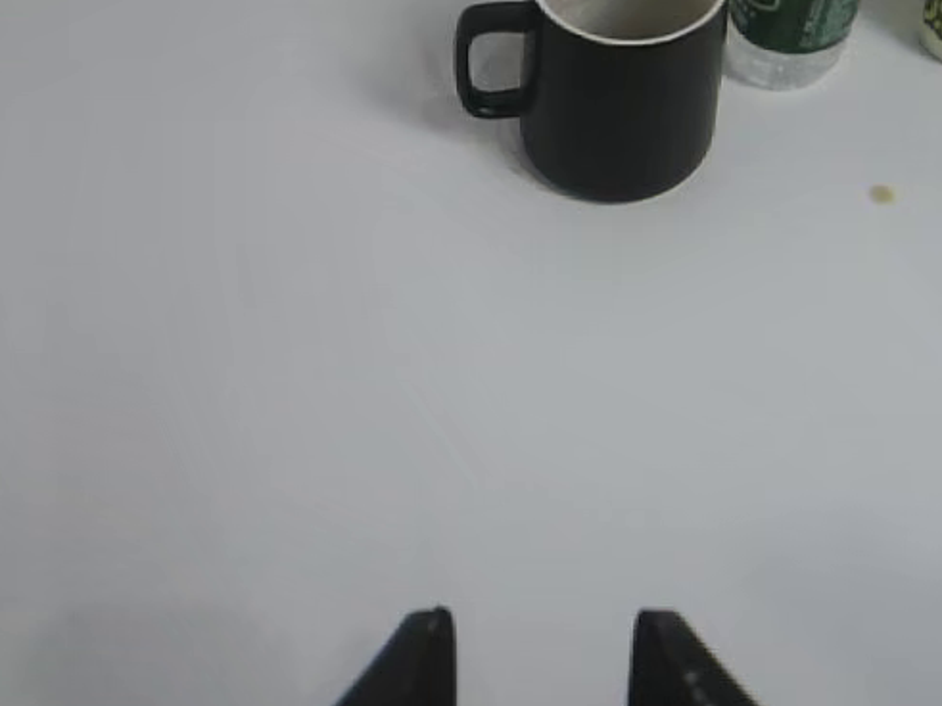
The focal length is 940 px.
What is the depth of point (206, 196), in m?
0.44
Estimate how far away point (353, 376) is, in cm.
38.6
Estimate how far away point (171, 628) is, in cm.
33.7
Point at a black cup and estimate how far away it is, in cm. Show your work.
Position in the image: (607, 85)
Edge pixels: (461, 100), (716, 100)
Size in the image = 716 - 461 = 255 px
True size: about 11.1 cm
Depth = focal length * true size / size in the image = 940 * 11.1 / 255 = 40.9 cm
